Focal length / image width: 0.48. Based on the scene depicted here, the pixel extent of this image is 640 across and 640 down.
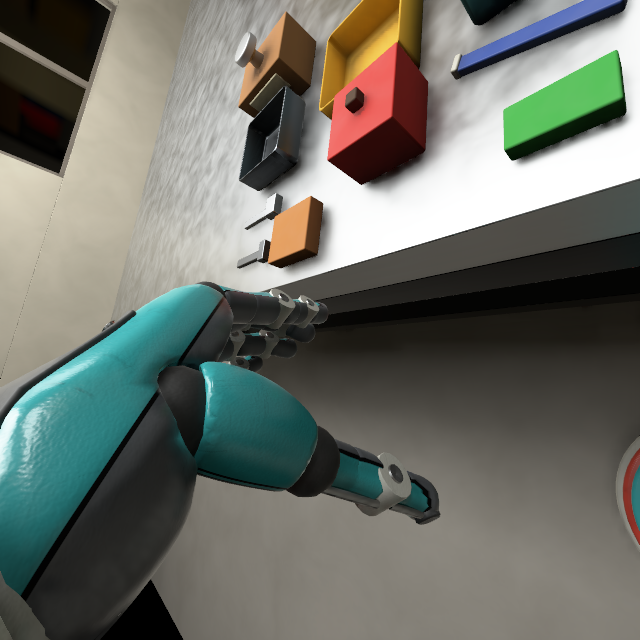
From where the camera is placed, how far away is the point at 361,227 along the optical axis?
1.275ft

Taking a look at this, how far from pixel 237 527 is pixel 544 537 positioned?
5.406 ft

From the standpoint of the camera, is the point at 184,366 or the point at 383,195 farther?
the point at 383,195

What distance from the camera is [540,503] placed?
2.906 ft

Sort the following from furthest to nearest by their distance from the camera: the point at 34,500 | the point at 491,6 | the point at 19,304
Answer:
the point at 19,304
the point at 491,6
the point at 34,500

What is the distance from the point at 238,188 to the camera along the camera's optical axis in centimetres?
72.7

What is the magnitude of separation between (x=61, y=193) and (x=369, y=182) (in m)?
2.940

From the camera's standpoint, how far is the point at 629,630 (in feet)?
2.362

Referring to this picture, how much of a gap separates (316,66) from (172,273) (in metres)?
0.681

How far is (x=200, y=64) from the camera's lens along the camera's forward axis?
4.613 feet

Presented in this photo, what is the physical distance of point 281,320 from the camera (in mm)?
114

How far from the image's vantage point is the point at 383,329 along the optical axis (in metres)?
1.427

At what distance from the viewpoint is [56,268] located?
2357 mm

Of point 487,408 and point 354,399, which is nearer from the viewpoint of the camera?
point 487,408

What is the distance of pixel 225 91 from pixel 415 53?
847 mm

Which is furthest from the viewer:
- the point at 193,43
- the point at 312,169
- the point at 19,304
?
the point at 19,304

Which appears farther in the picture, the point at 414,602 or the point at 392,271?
the point at 414,602

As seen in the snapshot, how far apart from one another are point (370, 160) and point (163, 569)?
329.9 cm

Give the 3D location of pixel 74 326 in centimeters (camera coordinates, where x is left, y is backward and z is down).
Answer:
(181.5, -239.5, 4.8)

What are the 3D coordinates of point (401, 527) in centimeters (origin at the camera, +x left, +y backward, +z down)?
(-29.3, -116.5, 74.6)

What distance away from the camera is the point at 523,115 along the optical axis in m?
0.250

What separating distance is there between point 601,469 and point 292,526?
1300 mm

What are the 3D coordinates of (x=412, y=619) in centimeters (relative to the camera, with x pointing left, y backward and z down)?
(-30.5, -106.8, 98.7)
